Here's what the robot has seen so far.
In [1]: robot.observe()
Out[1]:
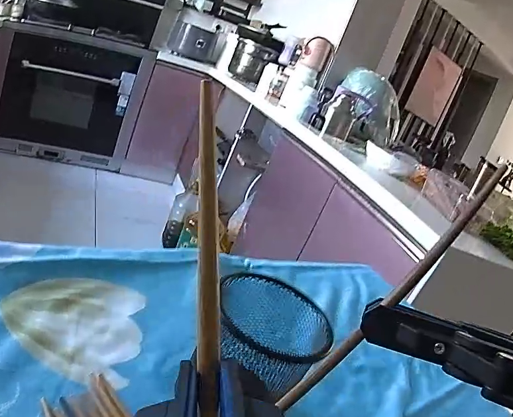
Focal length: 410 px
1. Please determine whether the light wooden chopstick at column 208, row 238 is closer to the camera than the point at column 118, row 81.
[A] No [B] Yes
[B]
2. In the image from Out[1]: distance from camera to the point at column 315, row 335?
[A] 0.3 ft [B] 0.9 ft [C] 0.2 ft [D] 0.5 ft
[B]
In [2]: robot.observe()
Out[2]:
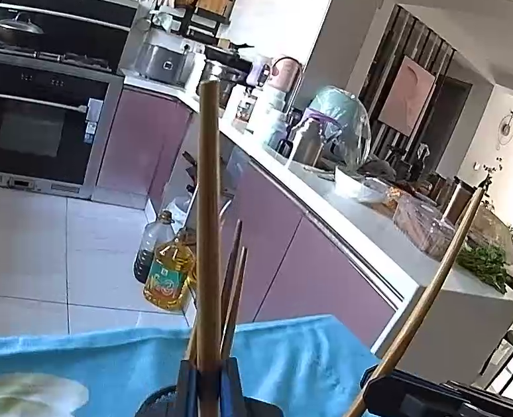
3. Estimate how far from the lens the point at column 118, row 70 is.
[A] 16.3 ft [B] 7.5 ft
[B]
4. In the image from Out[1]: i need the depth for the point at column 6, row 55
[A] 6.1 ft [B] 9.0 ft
[A]
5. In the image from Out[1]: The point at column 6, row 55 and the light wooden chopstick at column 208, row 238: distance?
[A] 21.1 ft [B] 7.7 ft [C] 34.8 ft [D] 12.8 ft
[B]
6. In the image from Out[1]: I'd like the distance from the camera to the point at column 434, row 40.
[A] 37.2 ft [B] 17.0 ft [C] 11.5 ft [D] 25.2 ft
[C]
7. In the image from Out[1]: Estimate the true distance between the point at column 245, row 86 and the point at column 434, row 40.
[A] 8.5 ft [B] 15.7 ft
[A]
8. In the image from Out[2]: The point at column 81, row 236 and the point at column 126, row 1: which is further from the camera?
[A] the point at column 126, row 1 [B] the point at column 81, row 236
[A]
